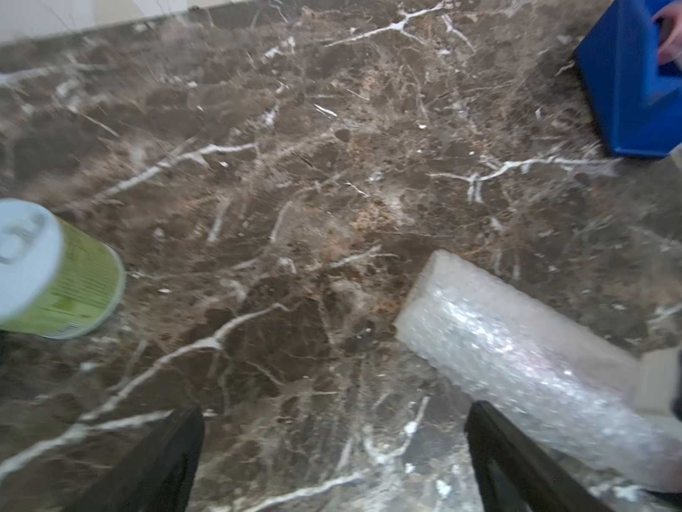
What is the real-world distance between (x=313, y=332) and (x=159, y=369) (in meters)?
0.115

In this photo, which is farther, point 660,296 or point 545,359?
point 660,296

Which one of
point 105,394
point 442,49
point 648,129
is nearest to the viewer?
point 105,394

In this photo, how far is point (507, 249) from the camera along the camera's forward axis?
0.263m

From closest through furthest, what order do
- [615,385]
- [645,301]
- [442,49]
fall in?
[615,385] < [645,301] < [442,49]

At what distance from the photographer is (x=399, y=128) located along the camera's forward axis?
302 millimetres

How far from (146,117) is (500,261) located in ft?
1.194

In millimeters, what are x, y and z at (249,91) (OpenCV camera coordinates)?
(-98, -165, 305)

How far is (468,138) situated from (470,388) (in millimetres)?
230

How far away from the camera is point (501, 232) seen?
10.57 inches

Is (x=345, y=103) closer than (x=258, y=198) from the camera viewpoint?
No

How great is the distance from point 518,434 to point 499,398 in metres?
0.139

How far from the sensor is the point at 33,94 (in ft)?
0.931

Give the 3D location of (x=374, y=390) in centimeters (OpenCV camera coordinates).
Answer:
(2.5, 9.3, 21.4)

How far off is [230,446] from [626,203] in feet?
1.341

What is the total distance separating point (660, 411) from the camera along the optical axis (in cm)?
11.9

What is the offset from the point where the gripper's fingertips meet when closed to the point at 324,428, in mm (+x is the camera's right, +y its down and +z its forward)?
(-10, 64, 108)

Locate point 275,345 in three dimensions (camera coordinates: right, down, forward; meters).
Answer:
(-0.051, 0.064, 0.219)

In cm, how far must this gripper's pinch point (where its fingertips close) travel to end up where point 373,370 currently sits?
13.0

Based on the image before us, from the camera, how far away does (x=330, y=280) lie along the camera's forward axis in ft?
0.789

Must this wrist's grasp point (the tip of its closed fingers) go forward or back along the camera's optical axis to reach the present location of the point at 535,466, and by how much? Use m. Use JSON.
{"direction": "back", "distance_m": 0.027}

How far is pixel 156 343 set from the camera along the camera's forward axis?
0.213 meters

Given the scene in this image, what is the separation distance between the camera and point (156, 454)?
0.070 metres

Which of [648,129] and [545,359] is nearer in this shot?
[545,359]

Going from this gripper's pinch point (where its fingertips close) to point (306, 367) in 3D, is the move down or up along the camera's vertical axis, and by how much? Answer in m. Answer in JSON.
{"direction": "down", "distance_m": 0.028}

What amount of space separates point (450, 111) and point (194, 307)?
313mm

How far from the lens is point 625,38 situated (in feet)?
0.975
